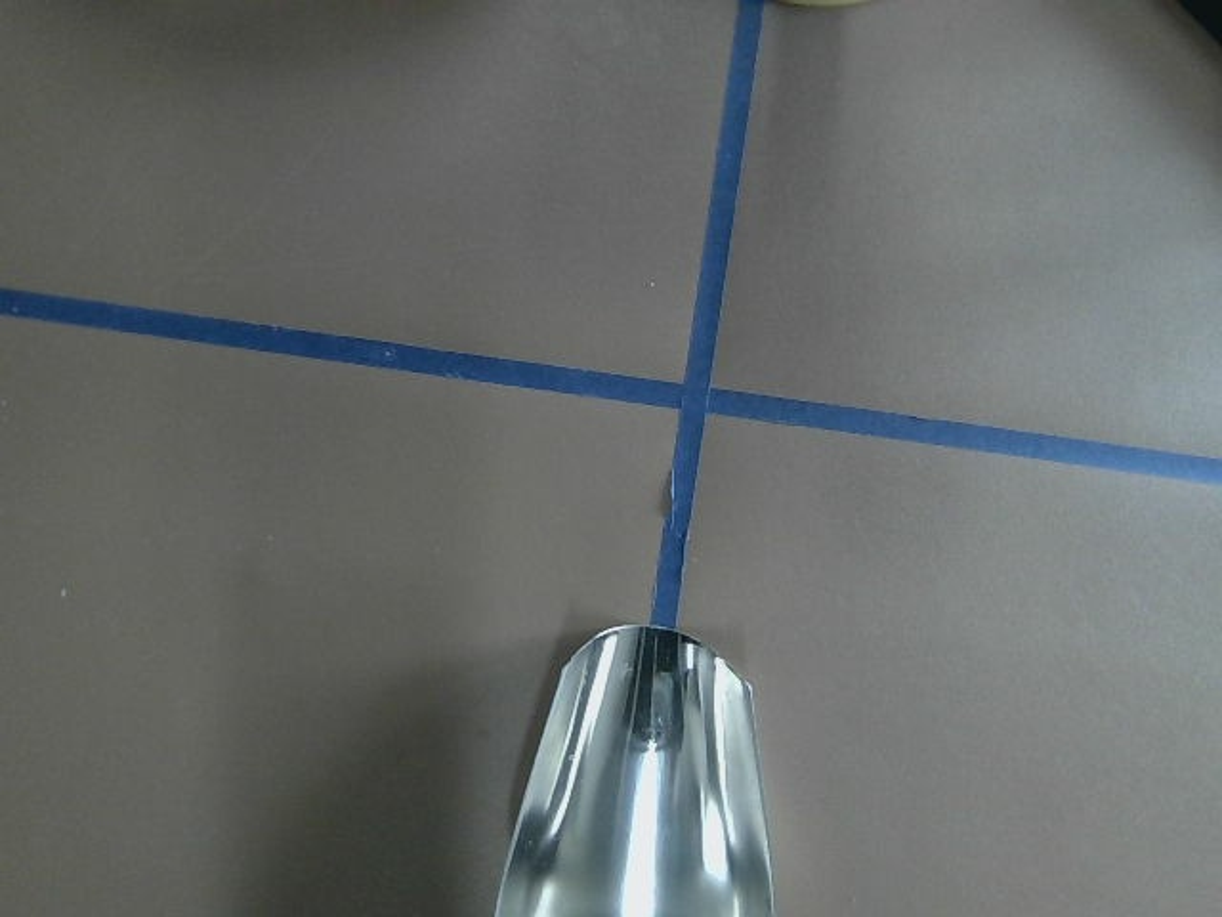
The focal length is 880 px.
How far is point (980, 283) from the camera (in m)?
0.347
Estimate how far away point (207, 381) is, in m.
0.333
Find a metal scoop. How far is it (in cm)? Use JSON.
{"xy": [642, 803], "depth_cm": 32.0}
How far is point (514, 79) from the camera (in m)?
0.338
